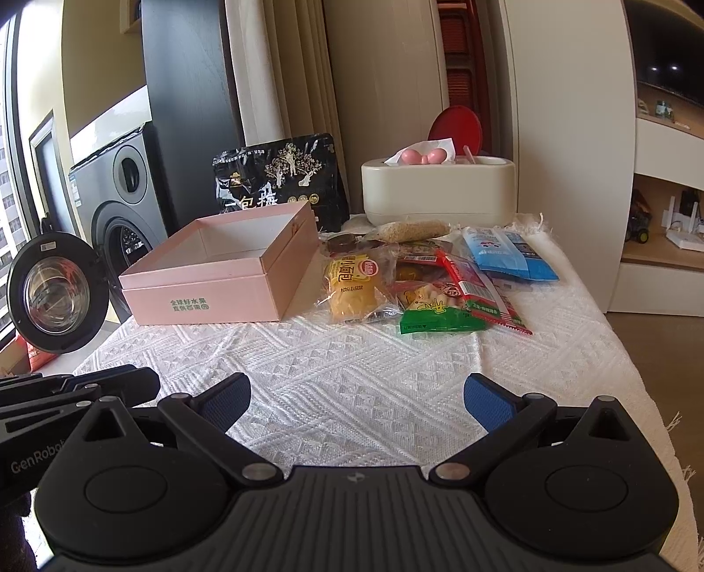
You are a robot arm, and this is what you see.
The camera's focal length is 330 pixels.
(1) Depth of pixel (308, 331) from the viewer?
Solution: approx. 29.2 cm
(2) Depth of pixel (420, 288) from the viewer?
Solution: approx. 29.7 cm
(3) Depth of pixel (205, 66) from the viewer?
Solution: approx. 52.9 cm
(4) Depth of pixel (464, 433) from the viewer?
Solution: approx. 17.8 cm
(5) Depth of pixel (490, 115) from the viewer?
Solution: approx. 103.3 cm
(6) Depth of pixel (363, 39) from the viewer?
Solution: approx. 67.7 cm
